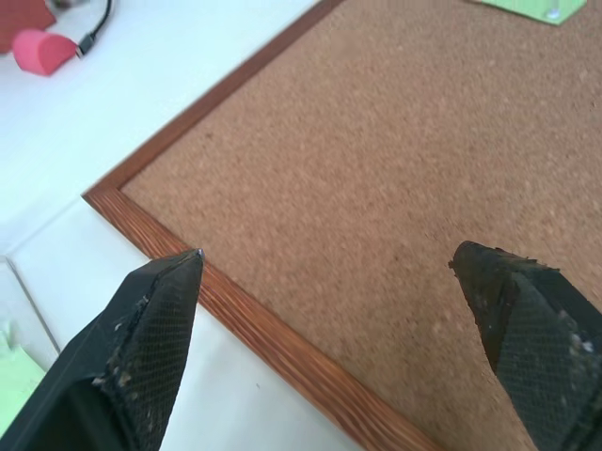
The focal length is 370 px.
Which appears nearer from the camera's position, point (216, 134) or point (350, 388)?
point (350, 388)

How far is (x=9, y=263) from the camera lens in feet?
0.762

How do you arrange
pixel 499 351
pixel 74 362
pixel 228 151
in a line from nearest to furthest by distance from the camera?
pixel 74 362 → pixel 499 351 → pixel 228 151

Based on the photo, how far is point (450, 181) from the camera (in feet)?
0.615

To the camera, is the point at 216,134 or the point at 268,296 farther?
the point at 216,134

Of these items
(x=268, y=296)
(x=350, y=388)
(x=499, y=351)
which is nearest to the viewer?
(x=499, y=351)

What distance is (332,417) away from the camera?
0.459ft

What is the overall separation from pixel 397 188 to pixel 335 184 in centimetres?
3.3

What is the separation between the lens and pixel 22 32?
386 mm

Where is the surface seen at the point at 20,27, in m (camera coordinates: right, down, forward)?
(-0.310, -0.222, 0.404)

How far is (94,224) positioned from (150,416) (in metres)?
0.202

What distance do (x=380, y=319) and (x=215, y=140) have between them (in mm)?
162

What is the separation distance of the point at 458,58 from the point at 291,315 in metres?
0.199

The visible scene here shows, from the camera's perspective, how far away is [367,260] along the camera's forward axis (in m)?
0.172

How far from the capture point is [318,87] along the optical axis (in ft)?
0.835

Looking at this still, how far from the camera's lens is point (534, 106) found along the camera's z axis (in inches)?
8.06

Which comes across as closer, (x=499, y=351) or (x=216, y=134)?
(x=499, y=351)

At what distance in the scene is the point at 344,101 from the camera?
0.240 meters

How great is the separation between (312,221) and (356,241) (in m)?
0.026

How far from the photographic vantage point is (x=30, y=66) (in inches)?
14.73

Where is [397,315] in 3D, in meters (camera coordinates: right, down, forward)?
(0.040, 0.037, 0.155)

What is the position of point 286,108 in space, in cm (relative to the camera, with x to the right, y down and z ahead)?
(-1.0, -8.1, 24.9)

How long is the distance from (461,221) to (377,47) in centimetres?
15.9
